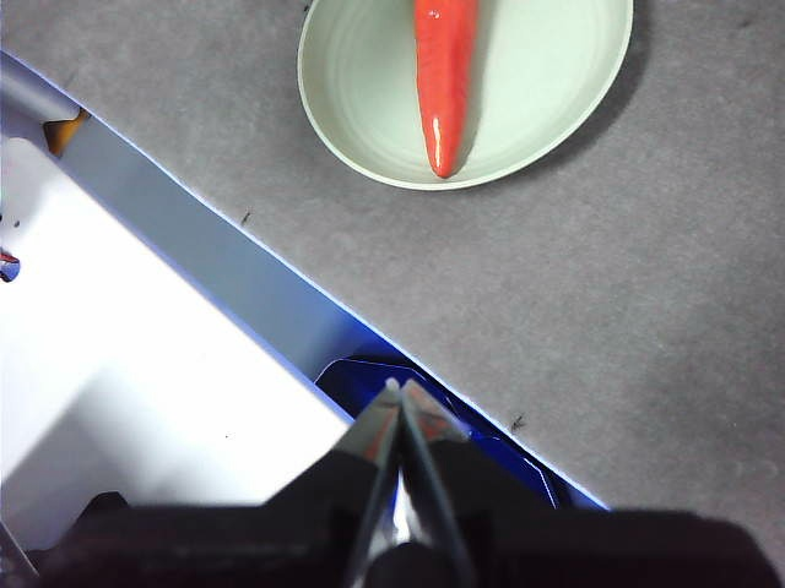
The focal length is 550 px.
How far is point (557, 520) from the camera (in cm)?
5.7
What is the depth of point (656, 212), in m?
0.291
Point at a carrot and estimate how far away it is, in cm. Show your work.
Pixel: (445, 23)
Edges: (418, 88), (467, 88)
Apparent size = 467 − 418 = 49 px
True size ≈ 2.9 cm
Depth = focal length × true size / apparent size = 550 × 2.9 / 49 = 32.6 cm
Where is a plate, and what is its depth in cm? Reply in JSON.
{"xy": [546, 61], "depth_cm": 33.0}
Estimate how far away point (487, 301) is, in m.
0.306
